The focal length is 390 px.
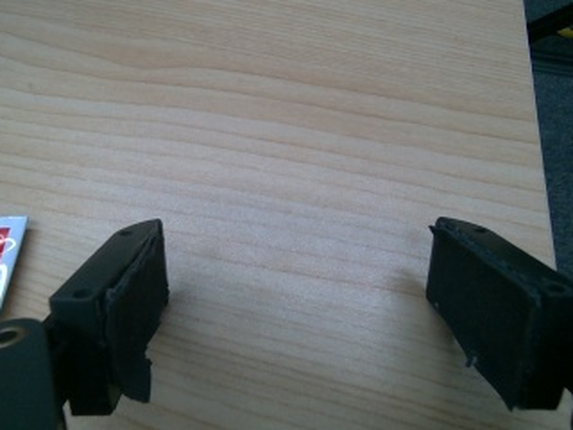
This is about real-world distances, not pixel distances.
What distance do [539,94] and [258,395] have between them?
1327 millimetres

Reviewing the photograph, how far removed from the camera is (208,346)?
0.099 metres

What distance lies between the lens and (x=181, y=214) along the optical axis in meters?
0.117

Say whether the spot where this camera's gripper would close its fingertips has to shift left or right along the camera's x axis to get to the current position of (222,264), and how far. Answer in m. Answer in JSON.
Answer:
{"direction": "left", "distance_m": 0.021}

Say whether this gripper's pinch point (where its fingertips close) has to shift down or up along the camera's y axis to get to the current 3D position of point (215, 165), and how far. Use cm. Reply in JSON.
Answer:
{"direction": "up", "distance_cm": 2.3}

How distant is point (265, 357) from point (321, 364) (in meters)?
0.014

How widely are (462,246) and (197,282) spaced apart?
0.067 metres

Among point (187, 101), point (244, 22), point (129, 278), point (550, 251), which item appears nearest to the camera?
point (129, 278)

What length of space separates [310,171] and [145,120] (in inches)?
2.38

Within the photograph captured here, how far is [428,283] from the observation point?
10.9 centimetres

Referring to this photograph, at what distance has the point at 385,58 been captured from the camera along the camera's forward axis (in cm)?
15.7

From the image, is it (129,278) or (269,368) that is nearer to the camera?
(129,278)

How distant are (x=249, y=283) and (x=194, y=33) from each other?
111 mm

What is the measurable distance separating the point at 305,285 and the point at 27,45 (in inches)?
5.77

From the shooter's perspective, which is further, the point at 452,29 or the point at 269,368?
the point at 452,29

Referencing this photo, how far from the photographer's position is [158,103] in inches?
5.45

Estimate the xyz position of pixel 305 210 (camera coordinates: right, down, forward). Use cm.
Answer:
(0.6, -0.1, 12.1)

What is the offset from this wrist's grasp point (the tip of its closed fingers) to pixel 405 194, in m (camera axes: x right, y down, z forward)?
(0.035, -0.013, 0.014)

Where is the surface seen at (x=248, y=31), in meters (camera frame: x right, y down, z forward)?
(-0.016, -0.076, 0.161)

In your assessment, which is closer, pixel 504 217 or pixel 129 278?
pixel 129 278

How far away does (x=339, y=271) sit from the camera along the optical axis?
0.367 ft

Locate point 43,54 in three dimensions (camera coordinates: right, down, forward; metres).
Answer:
(-0.096, -0.064, 0.148)

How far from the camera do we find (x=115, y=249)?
0.075 m

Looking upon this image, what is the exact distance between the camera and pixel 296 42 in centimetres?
15.9

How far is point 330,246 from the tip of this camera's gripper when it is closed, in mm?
11

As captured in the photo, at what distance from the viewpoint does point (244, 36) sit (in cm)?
15.9

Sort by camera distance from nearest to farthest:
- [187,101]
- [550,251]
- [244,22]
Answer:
[550,251]
[187,101]
[244,22]
